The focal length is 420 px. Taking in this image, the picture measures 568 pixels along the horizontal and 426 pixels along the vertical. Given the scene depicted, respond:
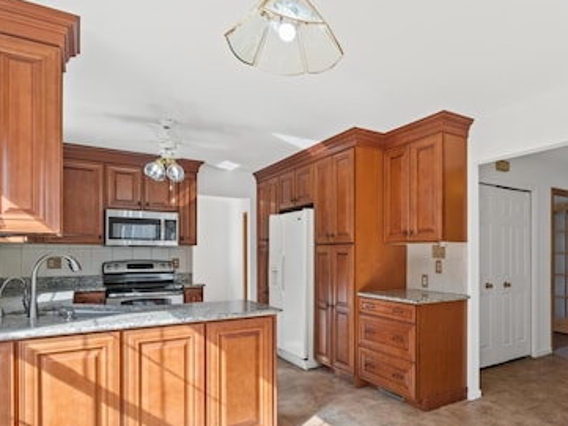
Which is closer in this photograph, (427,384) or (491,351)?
(427,384)

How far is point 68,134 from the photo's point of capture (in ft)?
15.4

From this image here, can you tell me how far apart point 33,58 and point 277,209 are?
3.36 metres

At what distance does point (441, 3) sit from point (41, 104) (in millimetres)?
1937

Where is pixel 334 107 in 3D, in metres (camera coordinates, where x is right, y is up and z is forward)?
(0.43, 0.82, 3.44)

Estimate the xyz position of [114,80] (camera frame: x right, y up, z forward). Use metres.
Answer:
(-1.10, 0.87, 3.25)

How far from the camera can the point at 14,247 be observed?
5142 mm

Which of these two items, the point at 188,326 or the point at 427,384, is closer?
the point at 188,326

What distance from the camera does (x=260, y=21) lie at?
1633mm

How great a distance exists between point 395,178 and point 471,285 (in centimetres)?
122

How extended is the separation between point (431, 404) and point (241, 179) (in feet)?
13.0

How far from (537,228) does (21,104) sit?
4787mm

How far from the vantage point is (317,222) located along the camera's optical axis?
14.6 ft

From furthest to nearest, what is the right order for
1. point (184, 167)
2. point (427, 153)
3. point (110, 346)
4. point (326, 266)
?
1. point (184, 167)
2. point (326, 266)
3. point (427, 153)
4. point (110, 346)

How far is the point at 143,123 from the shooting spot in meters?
4.19

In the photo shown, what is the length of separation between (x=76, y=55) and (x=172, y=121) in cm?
136

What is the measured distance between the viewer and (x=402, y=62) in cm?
258

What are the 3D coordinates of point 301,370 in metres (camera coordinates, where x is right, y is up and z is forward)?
(0.21, -1.68, 4.41)

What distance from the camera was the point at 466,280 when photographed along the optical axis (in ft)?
11.2

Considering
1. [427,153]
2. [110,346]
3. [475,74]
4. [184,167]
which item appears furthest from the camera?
[184,167]

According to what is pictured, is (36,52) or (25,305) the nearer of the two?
(36,52)

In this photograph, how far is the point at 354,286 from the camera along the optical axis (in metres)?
3.84

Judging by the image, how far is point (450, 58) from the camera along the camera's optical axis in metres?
2.49
